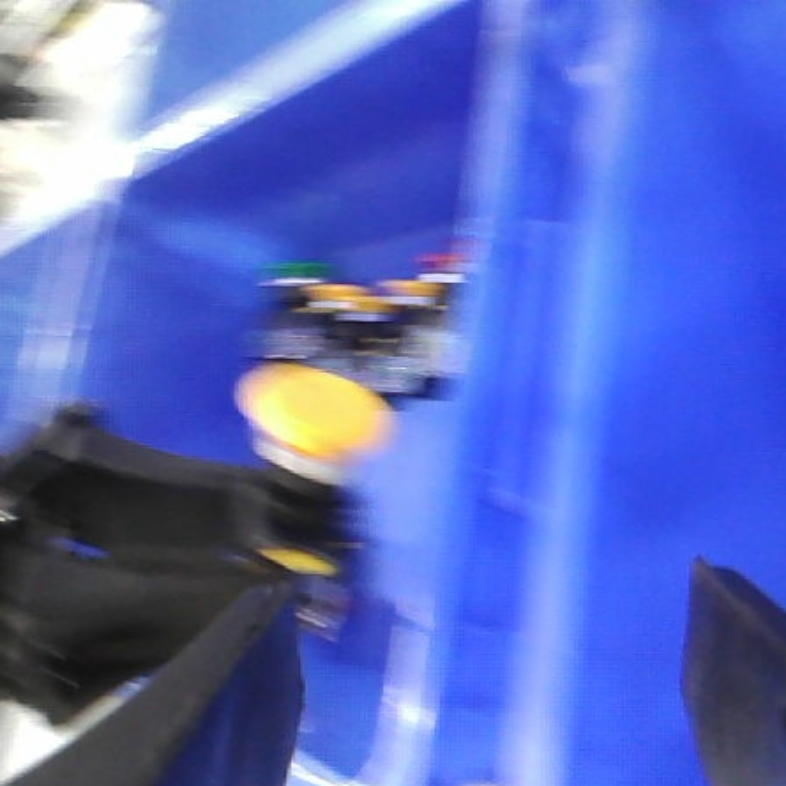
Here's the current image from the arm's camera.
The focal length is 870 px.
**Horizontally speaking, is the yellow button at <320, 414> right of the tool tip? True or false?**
false

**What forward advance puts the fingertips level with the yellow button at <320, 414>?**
about 13.1 cm

